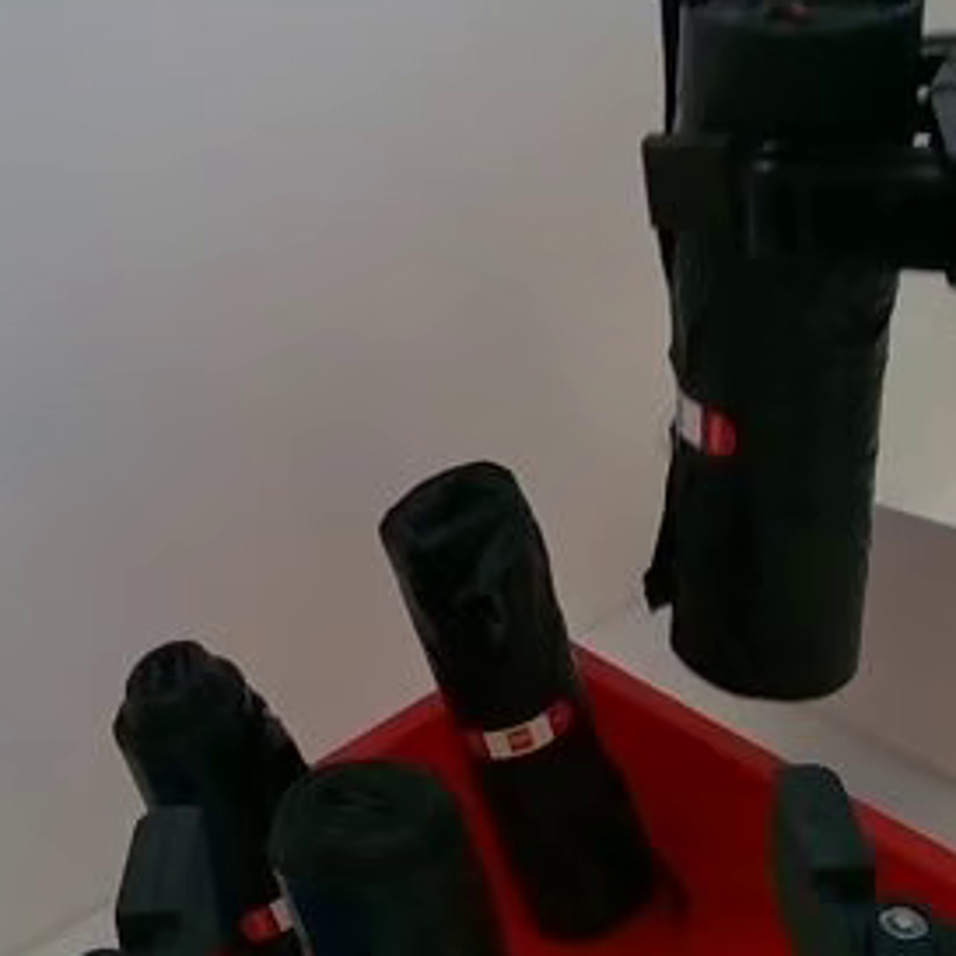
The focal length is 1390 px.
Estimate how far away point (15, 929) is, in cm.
53.2
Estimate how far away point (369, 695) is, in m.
0.591
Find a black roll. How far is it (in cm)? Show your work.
Pixel: (463, 537)
Edge pixels: (459, 726), (580, 680)
Size in pixels = √((580 - 459)² + (726 - 680)²) = 129 px
Real size ≈ 4.0 cm
Depth = focal length · real size / size in pixels = 1390 · 4.0 / 129 = 43.1 cm
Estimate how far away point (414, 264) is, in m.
0.561
